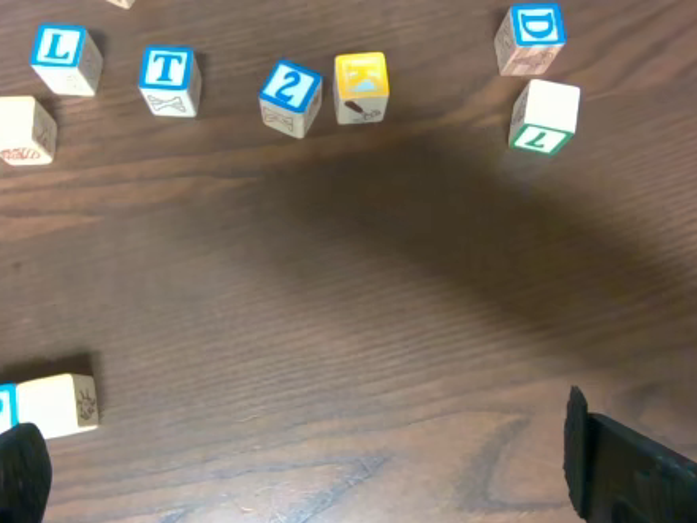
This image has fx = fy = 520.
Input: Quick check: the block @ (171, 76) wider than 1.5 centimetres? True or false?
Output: True.
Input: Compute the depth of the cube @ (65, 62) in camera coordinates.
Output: Approx. 31.3 centimetres.
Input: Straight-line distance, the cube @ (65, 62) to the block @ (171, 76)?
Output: Approx. 6.7 centimetres.
